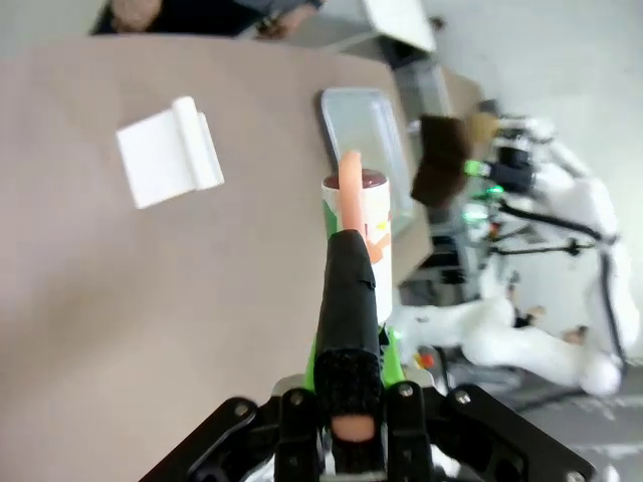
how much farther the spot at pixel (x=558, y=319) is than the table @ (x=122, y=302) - 300.0 centimeters
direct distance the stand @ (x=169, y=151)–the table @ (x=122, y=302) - 19.3 centimeters
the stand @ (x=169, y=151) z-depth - 39.5 centimeters
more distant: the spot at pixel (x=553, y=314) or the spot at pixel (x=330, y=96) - the spot at pixel (x=553, y=314)
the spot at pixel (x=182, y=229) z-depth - 46.7 centimeters
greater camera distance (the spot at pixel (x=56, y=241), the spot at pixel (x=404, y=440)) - the spot at pixel (x=56, y=241)
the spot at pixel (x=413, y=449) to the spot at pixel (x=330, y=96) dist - 76.9 centimeters
